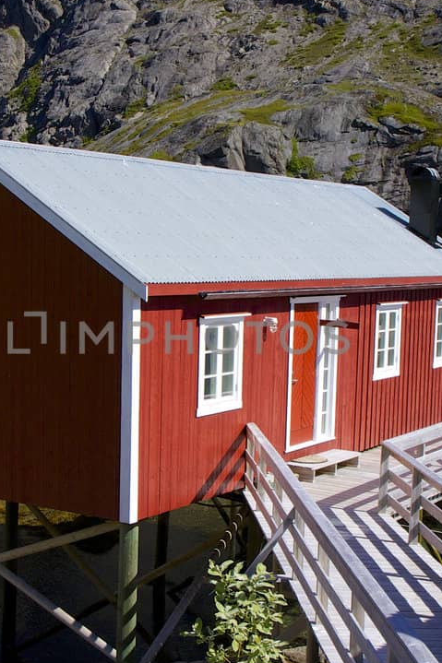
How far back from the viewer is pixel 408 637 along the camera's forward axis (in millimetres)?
6515

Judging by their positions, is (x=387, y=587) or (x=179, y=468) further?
(x=179, y=468)

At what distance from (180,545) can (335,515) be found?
888cm

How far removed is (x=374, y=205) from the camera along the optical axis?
2297 cm

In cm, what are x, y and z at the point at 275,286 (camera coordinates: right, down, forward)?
(79, -67, 1461)

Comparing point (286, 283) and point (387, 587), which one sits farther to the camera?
point (286, 283)

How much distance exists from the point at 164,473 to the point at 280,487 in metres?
1.54

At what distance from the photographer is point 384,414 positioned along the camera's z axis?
18.9m

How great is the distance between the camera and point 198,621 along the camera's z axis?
27.5 ft

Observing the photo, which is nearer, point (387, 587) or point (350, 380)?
point (387, 587)

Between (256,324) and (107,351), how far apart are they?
122 inches

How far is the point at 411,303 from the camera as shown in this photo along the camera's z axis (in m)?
19.6

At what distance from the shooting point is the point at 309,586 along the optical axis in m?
10.3

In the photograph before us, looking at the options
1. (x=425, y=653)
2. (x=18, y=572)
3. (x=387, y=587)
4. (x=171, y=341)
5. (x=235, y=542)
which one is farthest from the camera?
(x=18, y=572)

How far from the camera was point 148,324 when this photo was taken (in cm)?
1242

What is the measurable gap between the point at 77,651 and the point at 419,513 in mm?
6688

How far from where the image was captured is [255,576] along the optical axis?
8243 mm

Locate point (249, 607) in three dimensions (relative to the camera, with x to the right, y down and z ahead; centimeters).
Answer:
(20, 203, 726)

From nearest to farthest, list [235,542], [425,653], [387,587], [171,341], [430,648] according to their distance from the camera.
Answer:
[425,653], [430,648], [387,587], [171,341], [235,542]

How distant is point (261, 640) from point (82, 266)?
21.2ft

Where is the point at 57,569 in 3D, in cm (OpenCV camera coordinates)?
(-336, 489, 1990)

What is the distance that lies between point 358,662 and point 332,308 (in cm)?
897

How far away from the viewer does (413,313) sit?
65.2 feet
